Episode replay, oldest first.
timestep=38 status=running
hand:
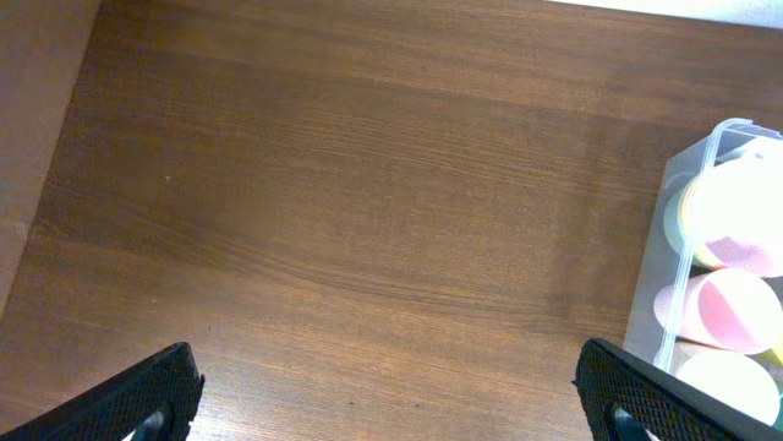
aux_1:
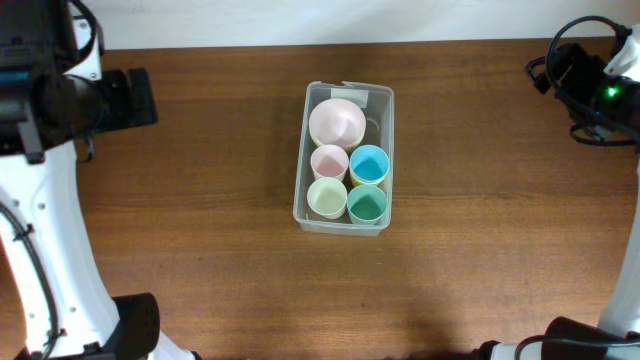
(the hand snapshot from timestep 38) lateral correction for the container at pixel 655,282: right
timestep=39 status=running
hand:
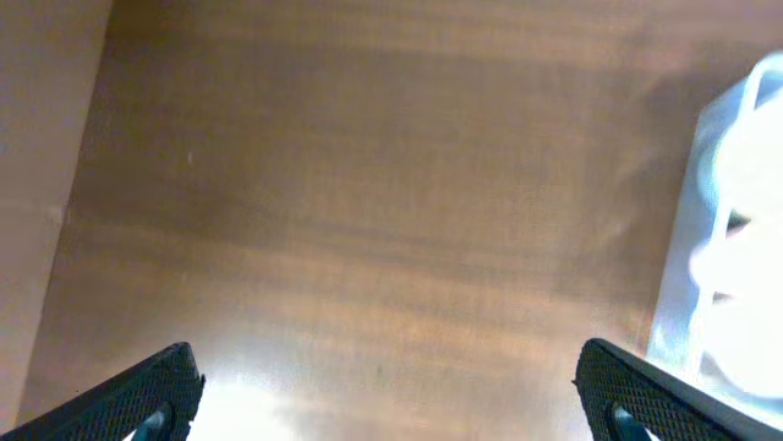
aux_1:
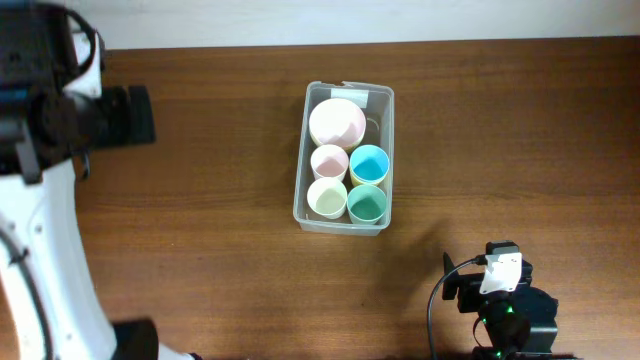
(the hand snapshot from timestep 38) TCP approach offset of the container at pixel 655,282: 11 inches
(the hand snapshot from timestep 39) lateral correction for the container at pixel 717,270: right by 11 inches
